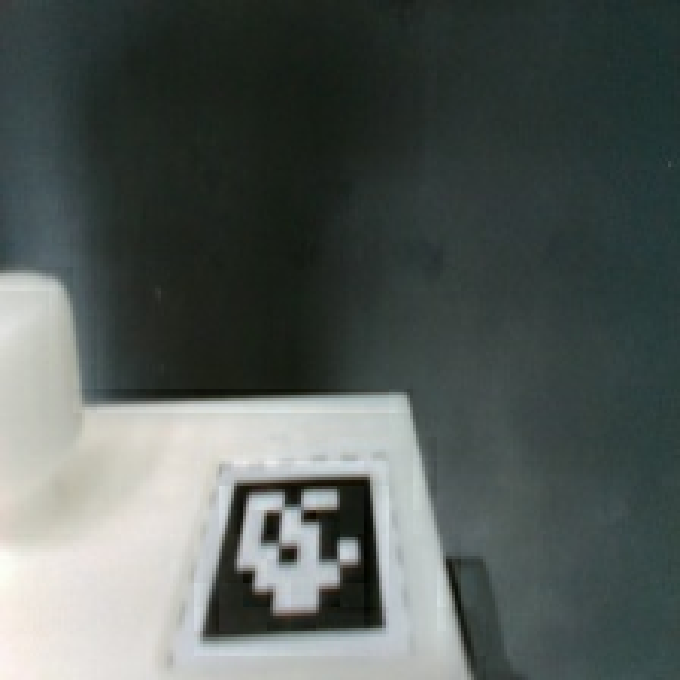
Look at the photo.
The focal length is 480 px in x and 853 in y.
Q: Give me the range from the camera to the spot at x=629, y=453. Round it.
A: 15 centimeters
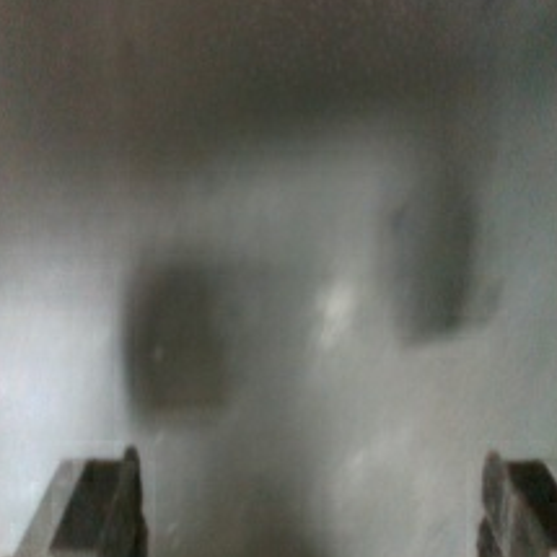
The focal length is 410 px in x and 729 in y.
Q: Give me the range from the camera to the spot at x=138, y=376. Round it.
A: 10 centimeters
